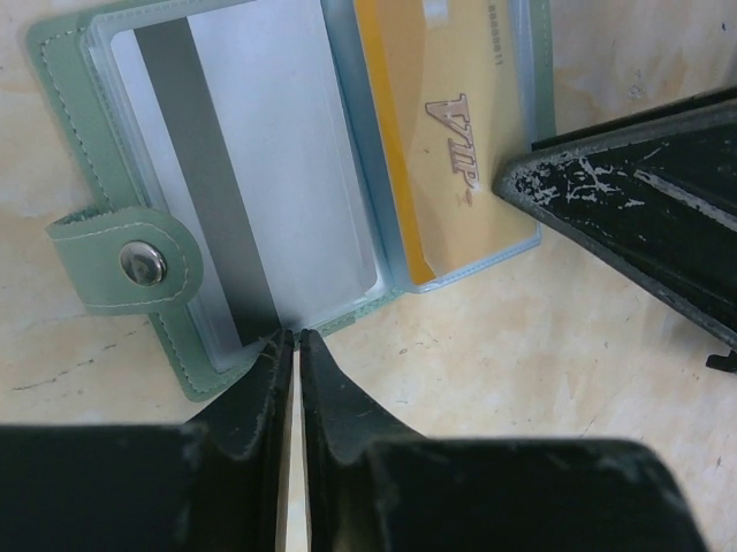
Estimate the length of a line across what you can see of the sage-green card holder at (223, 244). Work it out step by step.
Actual size ~ 8.5 cm
Edges: (53, 223), (362, 160)
Size in pixels = sqrt((362 - 53)**2 + (223 - 160)**2) = 315 px
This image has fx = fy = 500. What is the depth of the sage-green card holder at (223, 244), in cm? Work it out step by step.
Depth = focal length * actual size / size in pixels = 500 * 8.5 / 315 = 13.5 cm
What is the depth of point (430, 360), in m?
0.18
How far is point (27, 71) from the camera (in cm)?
11.3
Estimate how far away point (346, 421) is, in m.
0.08
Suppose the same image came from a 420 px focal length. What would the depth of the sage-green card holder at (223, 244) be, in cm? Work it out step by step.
Depth = focal length * actual size / size in pixels = 420 * 8.5 / 315 = 11.3 cm
